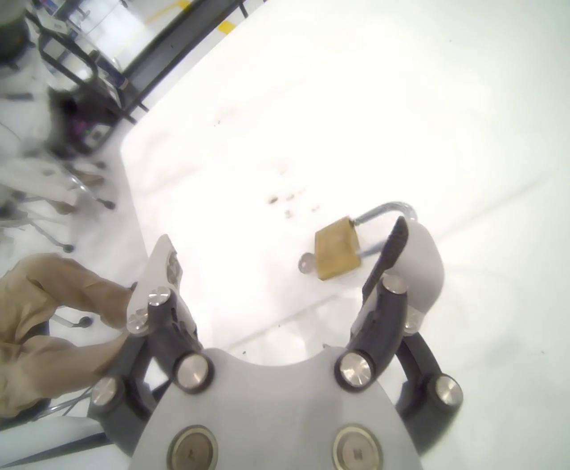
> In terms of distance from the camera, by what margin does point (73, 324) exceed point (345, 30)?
112.5 cm
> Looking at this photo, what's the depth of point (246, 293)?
21.1 cm
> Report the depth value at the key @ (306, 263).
19.4 cm
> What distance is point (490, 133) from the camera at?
16.4 cm
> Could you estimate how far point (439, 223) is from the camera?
16.3 cm
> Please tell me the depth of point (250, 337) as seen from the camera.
19.7 cm
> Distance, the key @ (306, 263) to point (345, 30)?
29.8 cm
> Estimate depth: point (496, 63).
17.5 cm
